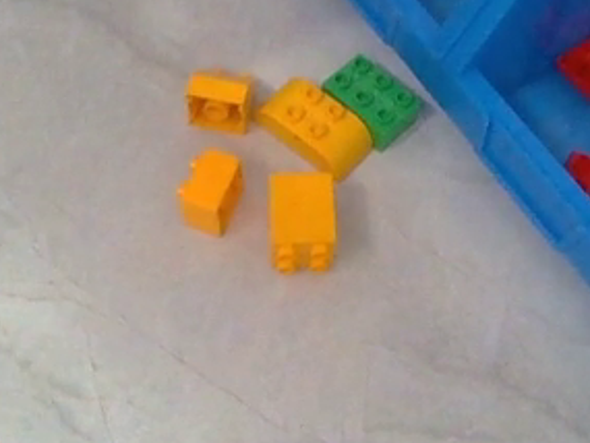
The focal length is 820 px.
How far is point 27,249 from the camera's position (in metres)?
0.425

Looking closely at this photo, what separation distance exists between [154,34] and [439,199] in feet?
0.643

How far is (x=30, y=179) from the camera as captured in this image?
0.442 metres

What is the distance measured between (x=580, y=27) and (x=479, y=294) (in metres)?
0.168

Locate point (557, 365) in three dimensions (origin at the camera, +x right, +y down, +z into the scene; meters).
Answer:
(0.132, 0.072, 0.403)

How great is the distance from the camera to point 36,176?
443 mm

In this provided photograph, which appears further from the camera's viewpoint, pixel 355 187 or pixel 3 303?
pixel 355 187

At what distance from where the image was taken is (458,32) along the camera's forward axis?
1.319 feet

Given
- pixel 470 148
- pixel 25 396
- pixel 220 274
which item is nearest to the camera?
pixel 25 396

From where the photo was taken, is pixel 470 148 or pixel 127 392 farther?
pixel 470 148

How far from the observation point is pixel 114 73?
0.474m

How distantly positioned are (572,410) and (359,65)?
0.217 m

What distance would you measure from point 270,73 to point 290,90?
0.032 m

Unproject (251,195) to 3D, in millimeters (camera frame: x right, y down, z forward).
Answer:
(-22, -14, 442)

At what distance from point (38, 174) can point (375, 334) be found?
19.5 cm

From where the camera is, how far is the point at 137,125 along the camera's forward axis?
1.507ft

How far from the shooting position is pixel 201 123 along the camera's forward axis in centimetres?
45.7

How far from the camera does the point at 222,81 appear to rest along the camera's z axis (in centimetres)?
43.4

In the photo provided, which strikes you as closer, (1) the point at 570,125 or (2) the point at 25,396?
(2) the point at 25,396

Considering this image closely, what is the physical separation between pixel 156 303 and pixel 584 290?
0.723 ft

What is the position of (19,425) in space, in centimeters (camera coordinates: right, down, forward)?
(-12.1, 9.0, 38.8)

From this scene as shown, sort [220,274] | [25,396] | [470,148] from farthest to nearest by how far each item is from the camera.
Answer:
1. [470,148]
2. [220,274]
3. [25,396]

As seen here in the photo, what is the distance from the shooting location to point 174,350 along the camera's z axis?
40.4 cm
